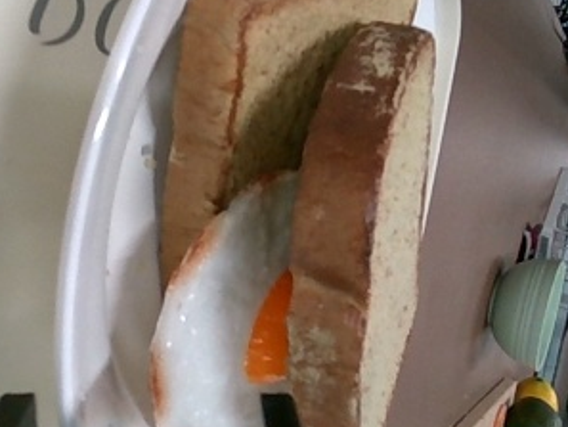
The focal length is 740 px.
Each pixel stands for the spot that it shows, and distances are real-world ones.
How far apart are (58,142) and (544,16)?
0.668 m

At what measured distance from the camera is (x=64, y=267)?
0.127 meters

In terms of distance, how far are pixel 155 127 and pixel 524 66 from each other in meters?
0.577

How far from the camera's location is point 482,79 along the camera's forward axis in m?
0.561

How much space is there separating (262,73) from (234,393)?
87 millimetres

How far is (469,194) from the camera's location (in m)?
0.602

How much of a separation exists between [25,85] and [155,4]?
38 millimetres

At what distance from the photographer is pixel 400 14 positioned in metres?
0.243

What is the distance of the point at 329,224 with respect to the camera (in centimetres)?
16.9

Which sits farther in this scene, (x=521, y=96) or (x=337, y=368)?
(x=521, y=96)

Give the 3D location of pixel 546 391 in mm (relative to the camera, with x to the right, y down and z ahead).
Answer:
(342, 232, 1048)

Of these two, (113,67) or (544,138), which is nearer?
(113,67)

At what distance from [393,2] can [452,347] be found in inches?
18.84

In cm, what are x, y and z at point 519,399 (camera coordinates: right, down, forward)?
(30.3, 24.0, 103.2)

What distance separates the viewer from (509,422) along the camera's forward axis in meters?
0.977

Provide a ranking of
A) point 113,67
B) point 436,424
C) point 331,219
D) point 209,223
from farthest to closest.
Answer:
point 436,424
point 209,223
point 331,219
point 113,67

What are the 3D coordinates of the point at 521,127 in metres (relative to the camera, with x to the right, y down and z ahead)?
(0.227, -0.085, 0.744)

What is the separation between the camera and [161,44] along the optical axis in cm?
16.4

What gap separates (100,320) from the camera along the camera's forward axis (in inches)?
5.95

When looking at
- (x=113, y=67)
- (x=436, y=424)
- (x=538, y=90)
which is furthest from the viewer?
(x=538, y=90)

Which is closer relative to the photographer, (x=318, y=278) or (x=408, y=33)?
(x=318, y=278)

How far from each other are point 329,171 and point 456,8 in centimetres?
27.6

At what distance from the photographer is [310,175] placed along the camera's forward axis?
0.560 feet
